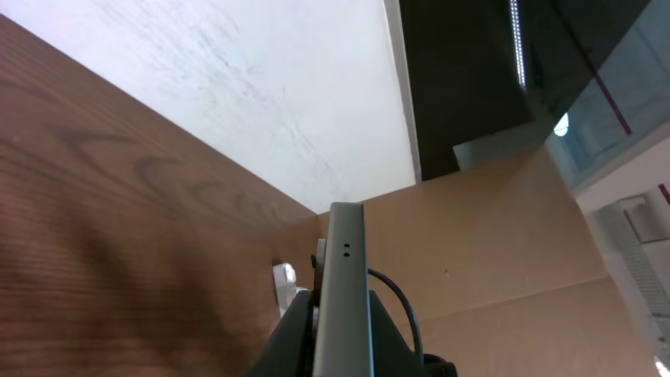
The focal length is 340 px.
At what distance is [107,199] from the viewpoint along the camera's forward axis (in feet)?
1.24

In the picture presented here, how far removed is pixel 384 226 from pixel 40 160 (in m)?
0.92

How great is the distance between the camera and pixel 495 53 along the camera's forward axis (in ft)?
2.06

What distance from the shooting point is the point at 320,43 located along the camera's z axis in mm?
454

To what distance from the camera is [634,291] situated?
2881mm

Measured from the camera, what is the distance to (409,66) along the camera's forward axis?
610 mm

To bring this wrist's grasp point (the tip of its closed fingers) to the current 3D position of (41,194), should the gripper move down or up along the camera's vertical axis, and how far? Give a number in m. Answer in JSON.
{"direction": "up", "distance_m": 0.029}

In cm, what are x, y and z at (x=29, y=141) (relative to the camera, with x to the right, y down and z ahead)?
(-28.7, -4.4, 31.3)

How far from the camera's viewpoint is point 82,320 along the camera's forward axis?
31.1cm

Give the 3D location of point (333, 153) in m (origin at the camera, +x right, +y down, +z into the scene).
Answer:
(-0.011, -0.081, 0.774)

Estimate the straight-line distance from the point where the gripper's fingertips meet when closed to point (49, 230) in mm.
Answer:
337

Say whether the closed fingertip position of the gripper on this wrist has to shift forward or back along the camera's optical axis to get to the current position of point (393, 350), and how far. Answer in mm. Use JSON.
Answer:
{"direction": "back", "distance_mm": 33}

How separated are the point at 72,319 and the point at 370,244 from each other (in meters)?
0.88

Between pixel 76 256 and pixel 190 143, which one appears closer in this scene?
pixel 76 256

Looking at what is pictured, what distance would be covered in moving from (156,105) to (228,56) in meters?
0.14

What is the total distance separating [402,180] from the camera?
1.07 metres

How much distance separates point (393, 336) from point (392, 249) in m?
1.04

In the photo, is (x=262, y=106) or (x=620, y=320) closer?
(x=262, y=106)

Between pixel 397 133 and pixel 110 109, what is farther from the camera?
pixel 397 133

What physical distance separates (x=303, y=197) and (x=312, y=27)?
0.62m

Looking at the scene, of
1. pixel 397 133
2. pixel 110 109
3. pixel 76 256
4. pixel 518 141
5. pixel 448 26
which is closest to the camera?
pixel 76 256

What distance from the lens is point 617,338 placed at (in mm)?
847

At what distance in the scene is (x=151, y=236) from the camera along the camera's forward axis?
0.43 m

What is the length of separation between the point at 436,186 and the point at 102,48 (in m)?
0.93

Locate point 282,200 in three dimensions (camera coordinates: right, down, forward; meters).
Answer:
(-0.151, 0.031, 0.922)

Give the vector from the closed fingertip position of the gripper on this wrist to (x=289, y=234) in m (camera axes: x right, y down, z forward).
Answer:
(-0.128, 0.086, 0.810)

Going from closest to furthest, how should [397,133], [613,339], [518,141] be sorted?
[397,133]
[613,339]
[518,141]
